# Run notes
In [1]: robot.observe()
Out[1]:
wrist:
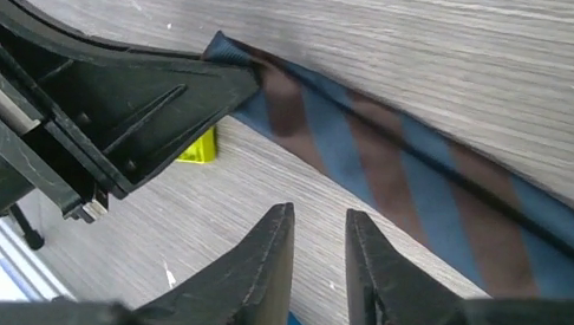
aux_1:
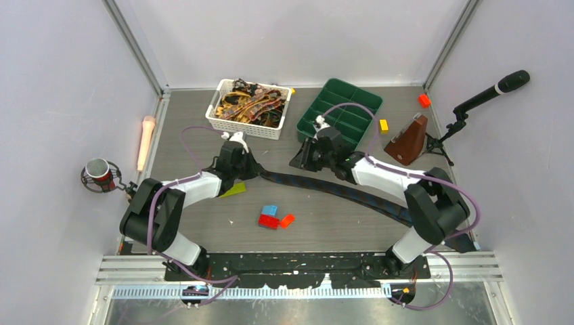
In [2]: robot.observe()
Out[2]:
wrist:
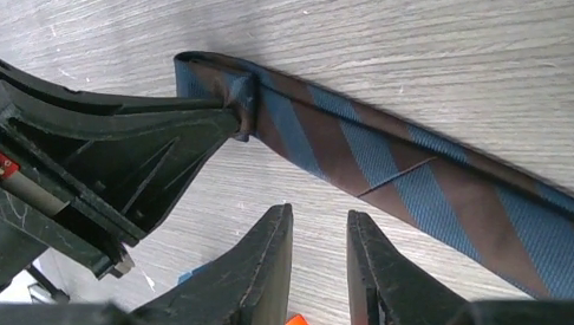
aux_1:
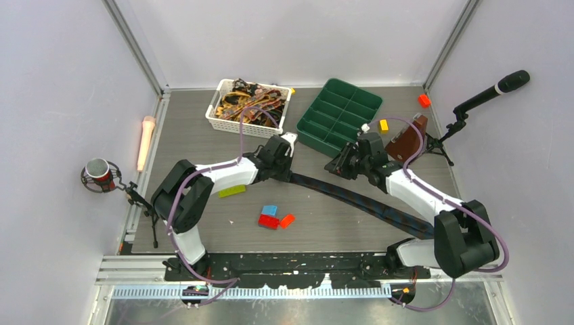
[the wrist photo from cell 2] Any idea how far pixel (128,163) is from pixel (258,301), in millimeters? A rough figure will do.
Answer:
Straight-line distance, pixel (128,163) to pixel (258,301): 184 millimeters.
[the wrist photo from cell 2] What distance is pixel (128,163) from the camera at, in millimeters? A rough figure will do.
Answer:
Along the camera's viewing axis, pixel (128,163) is 254 millimeters out.
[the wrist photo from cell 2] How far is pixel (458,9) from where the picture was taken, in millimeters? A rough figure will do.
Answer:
Pixel (458,9) sits 198 millimeters from the camera.
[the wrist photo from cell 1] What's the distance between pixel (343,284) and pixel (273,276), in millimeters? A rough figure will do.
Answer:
A straight line from pixel (343,284) to pixel (273,276) would be 194 millimeters long.
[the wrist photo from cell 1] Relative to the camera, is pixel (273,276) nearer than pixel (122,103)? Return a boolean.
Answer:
True
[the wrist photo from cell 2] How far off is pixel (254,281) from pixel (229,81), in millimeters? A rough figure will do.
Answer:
The direct distance between pixel (229,81) and pixel (254,281) works out to 205 millimeters.
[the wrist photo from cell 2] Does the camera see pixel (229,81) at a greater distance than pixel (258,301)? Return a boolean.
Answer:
True
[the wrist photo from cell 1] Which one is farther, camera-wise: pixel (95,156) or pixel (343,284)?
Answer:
From the camera's viewpoint, the farther of pixel (95,156) and pixel (343,284) is pixel (343,284).
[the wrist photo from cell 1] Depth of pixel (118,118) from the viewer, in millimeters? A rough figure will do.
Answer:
Looking through the camera, pixel (118,118) is about 240 millimeters away.
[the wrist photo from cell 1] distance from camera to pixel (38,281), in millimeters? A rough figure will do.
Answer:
From where the picture was taken, pixel (38,281) is about 606 millimeters away.
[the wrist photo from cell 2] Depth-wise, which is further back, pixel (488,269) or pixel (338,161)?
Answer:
Of pixel (488,269) and pixel (338,161), the one farther from the camera is pixel (338,161).
